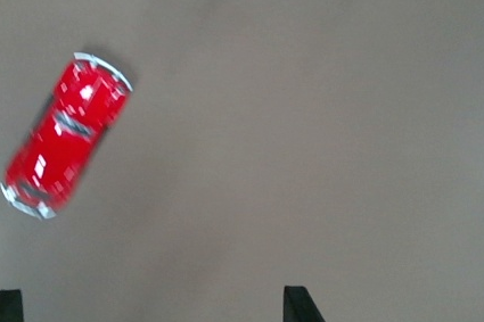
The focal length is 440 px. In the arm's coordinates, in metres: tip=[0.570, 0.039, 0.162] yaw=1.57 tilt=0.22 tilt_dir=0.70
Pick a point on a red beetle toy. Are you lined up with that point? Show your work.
Red beetle toy: at (66, 135)
Going straight down, the gripper lands at: (137, 159)
Error right in the image: about -0.045 m
Error up in the image: about 0.028 m
Image right, in the arm's axes = (cos(yaw), sin(yaw)) = (cos(1.57), sin(1.57)) = (0.001, 1.000)
Image up, in the arm's axes = (-sin(yaw), cos(yaw)) = (-1.000, 0.001)
Move = error right * image right + error up * image up = -0.045 * (0.001, 1.000) + 0.028 * (-1.000, 0.001) = (-0.028, -0.045) m
Goal = tip + move = (0.570, 0.039) + (-0.028, -0.045) = (0.542, -0.006) m
Distance to move = sqrt((-0.028)^2 + (-0.045)^2) = 0.053 m
Lined up (within 0.02 m)? 0.053 >= 0.02, so no
